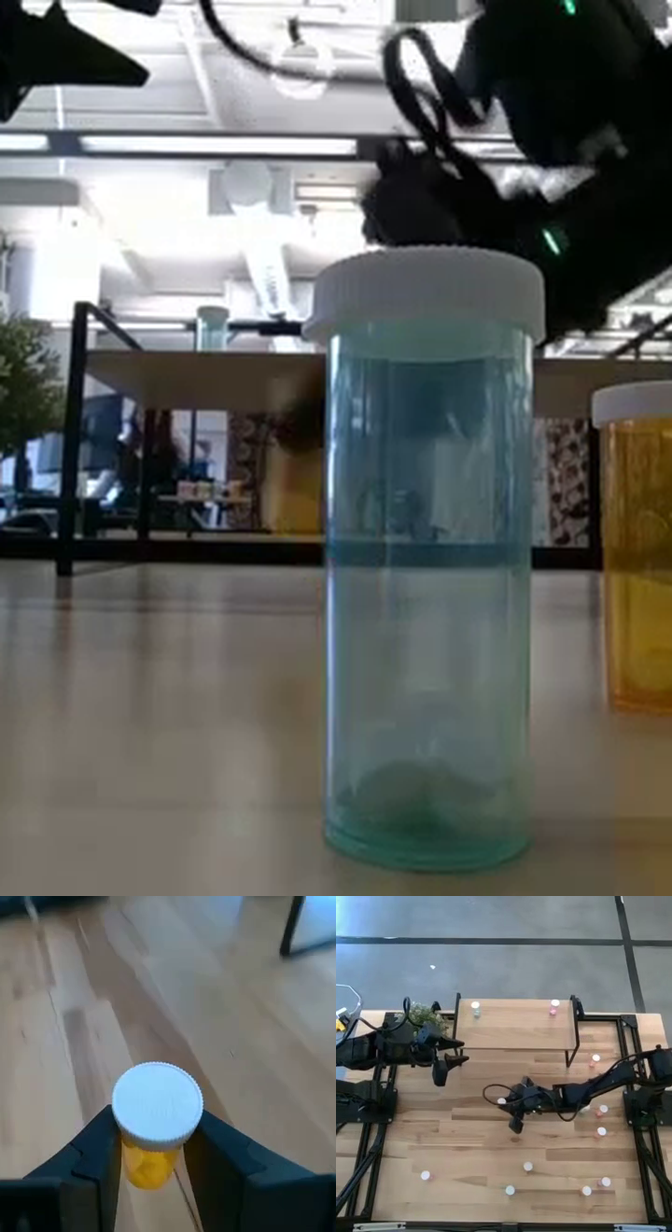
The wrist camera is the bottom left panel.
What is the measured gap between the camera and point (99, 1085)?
0.689 ft

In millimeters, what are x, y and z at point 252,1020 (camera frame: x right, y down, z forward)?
(63, -33, 242)

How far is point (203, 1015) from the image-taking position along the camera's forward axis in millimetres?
248

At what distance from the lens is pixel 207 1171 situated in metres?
0.081

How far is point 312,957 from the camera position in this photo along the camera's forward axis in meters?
0.286

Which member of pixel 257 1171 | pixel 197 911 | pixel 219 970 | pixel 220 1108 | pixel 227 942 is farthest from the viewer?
pixel 197 911

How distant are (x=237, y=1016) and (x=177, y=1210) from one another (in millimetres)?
150

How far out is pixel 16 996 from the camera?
276 millimetres

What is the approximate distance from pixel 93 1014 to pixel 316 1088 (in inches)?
6.87

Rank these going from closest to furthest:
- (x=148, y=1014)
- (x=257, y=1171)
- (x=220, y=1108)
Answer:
(x=257, y=1171)
(x=220, y=1108)
(x=148, y=1014)

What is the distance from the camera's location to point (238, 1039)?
0.231m

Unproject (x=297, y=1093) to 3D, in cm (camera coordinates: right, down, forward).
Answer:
(8.0, 1.8, 20.2)

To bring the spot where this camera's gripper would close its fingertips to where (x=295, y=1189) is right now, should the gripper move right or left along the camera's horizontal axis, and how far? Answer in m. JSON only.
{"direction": "right", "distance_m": 0.024}

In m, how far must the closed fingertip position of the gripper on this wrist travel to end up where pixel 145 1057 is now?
0.117

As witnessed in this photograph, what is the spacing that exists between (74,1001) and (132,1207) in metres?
0.181

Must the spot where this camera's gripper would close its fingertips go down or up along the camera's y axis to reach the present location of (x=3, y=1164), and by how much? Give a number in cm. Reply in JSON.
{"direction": "down", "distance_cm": 4.4}

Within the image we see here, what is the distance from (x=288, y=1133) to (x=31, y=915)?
38.6 cm

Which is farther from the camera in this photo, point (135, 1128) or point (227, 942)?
point (227, 942)

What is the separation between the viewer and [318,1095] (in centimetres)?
20.1

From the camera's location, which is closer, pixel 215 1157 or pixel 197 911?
pixel 215 1157

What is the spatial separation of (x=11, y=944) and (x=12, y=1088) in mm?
217

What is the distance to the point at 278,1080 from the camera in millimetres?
208

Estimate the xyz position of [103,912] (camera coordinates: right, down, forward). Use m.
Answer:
(-0.081, -0.188, 0.367)

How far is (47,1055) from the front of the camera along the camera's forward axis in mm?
229

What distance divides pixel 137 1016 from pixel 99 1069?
0.060 meters

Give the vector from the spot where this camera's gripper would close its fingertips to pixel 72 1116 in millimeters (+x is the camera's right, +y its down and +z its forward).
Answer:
(-59, 17, 86)

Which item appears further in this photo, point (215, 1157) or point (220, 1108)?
point (220, 1108)
